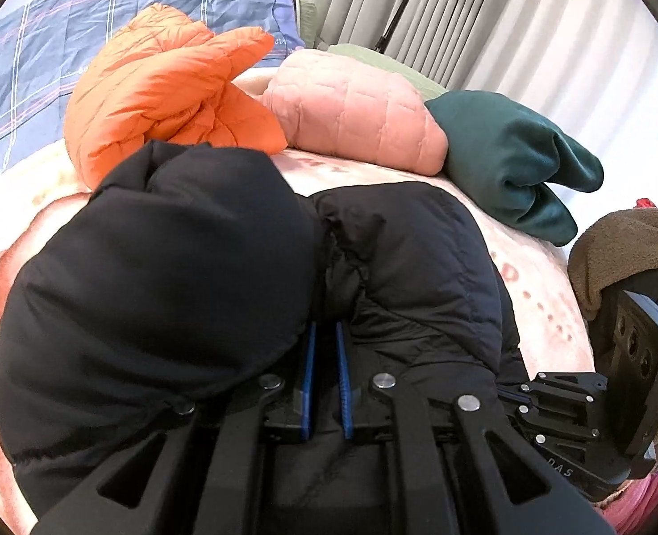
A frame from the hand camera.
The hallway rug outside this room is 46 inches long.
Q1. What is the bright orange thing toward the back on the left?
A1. It looks like a bunched-up, quilted puffer-style garment.

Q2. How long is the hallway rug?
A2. 46 inches

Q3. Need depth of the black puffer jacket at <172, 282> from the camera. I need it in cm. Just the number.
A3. 6.2

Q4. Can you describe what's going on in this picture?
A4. A black two-jawed gripper is reaching toward a large, puffy black garment lying on a soft blanket. Behind it are several folded or rolled bundles of fabric, and a second gripper-like device is partly visible on the right. Pale, pleated curtains hang in the background.

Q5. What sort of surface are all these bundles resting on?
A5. A soft, pale pink patterned blanket

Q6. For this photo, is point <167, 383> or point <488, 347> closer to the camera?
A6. point <167, 383>

